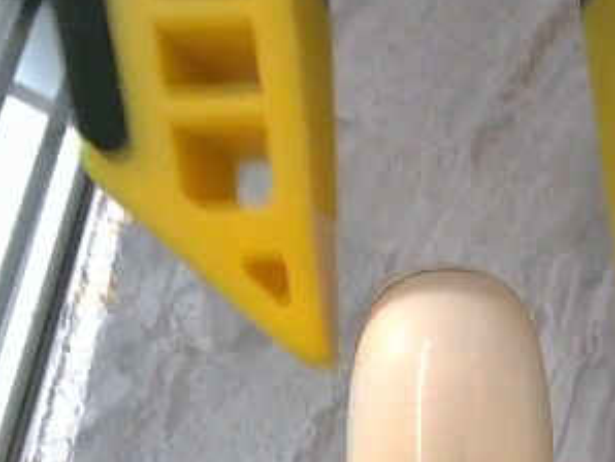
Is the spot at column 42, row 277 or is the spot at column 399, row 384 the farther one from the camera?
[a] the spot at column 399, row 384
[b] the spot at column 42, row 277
[b]

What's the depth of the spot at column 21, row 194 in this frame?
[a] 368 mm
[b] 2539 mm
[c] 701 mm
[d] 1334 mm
[a]

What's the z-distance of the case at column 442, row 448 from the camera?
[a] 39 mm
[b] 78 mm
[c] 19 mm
[b]

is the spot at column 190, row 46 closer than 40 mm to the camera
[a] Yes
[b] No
[b]

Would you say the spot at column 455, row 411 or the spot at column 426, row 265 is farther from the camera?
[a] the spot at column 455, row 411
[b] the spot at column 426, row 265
[b]

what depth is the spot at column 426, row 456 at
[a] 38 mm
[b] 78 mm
[b]

